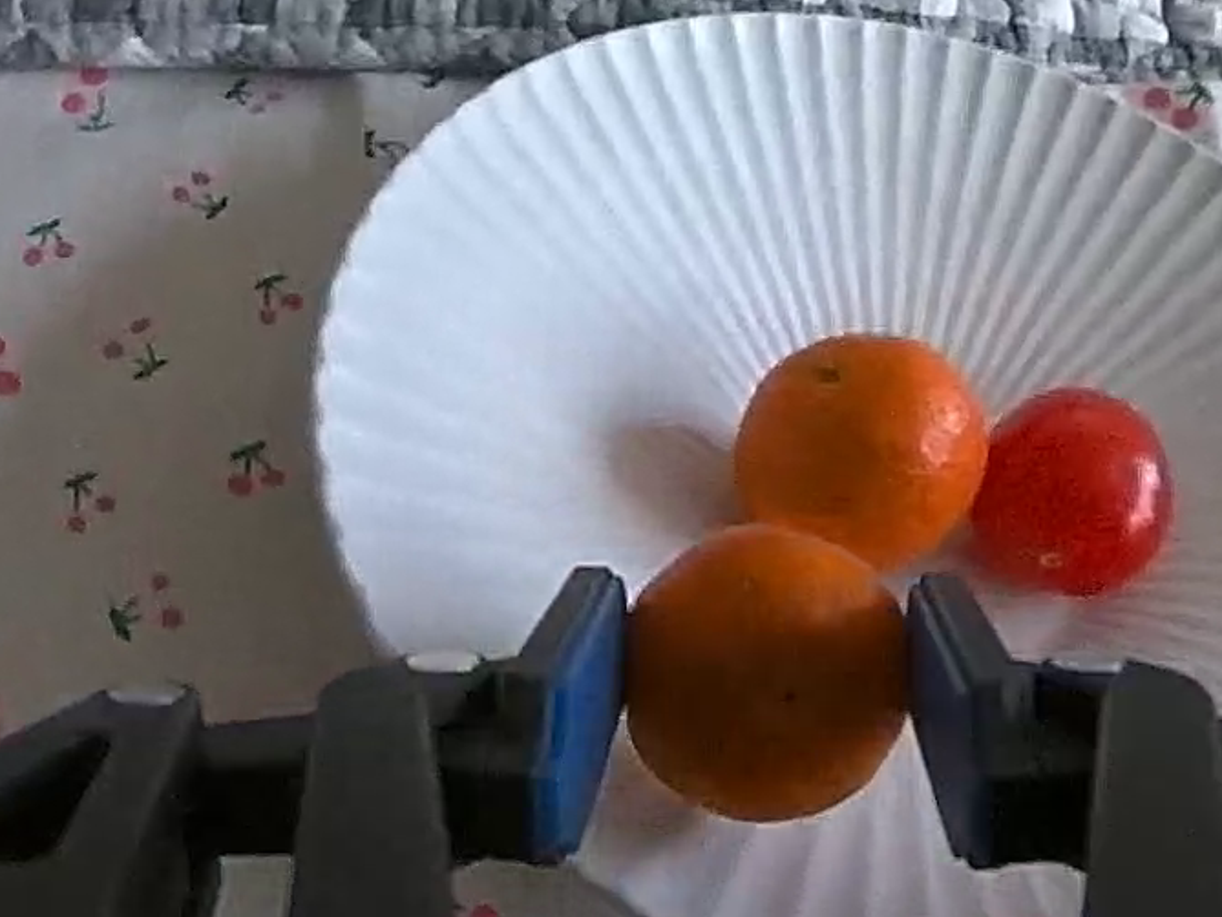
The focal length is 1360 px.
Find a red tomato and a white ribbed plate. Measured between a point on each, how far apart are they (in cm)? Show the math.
Red tomato: pixel (1074, 492), depth: about 22.9 cm
White ribbed plate: pixel (558, 311), depth: about 23.8 cm
Difference across the image: about 9.5 cm
Depth difference = 23.8 - 22.9 = 0.9 cm
Distance = sqrt(difference across the image^2 + depth difference^2) = sqrt(9.5^2 + 0.9^2) = 9.5 cm
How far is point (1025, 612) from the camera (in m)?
0.24
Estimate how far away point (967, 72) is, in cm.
29.9
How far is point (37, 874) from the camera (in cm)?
6.7
